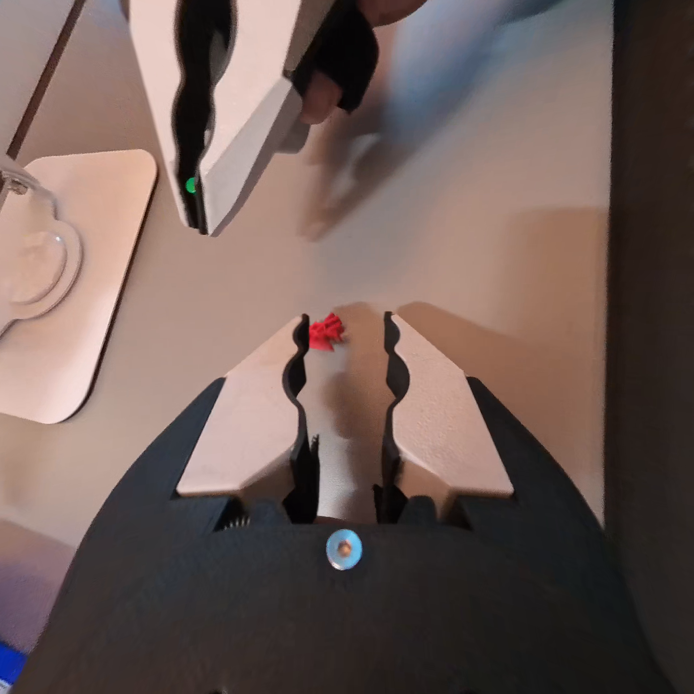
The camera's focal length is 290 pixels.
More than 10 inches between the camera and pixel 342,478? No.
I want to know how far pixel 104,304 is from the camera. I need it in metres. 0.216 metres.
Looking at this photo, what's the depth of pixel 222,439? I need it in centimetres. 7.3 centimetres.
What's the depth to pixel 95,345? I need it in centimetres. 20.9 centimetres.
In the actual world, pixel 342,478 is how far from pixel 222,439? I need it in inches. 3.9 inches.
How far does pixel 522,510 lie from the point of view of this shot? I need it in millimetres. 58 millimetres.
